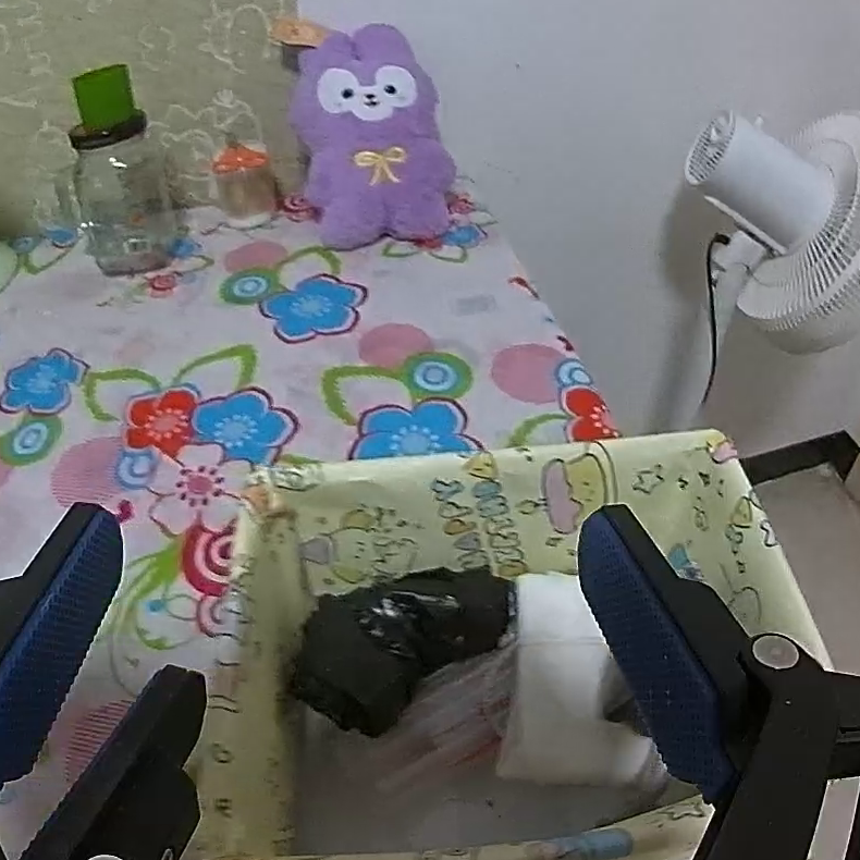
If you traced a finger across the picture starting from its right side, would it hit the purple plush bunny after the white fan? -> Yes.
Nudging the white fan so it sits further from the image's vertical centre line means moving it which way, right or left? -> Right.
